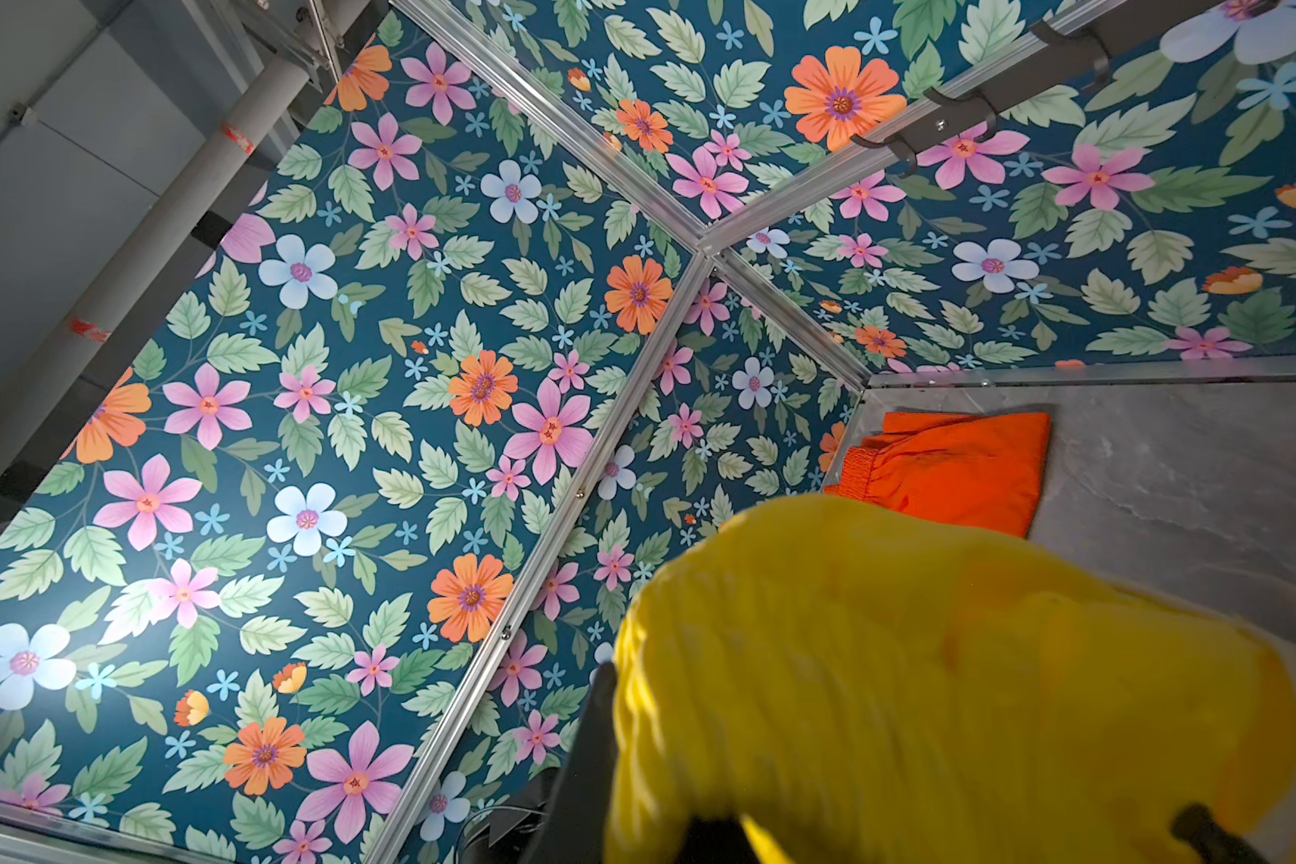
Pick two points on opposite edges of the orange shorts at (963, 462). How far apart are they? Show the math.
Real size ≈ 24.4 cm
Edges: (861, 444), (1043, 477)
Apparent size = √((1043 − 861)² + (477 − 444)²) = 185 px
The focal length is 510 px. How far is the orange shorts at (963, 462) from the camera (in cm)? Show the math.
Distance from the camera = focal length × real size / apparent size = 510 × 24.4 / 185 = 67.3 cm
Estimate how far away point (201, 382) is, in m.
0.627
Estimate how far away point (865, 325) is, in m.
0.844
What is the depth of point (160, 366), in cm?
61.2
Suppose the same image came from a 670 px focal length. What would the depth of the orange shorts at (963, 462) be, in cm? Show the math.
Distance from the camera = focal length × real size / apparent size = 670 × 24.4 / 185 = 88.4 cm
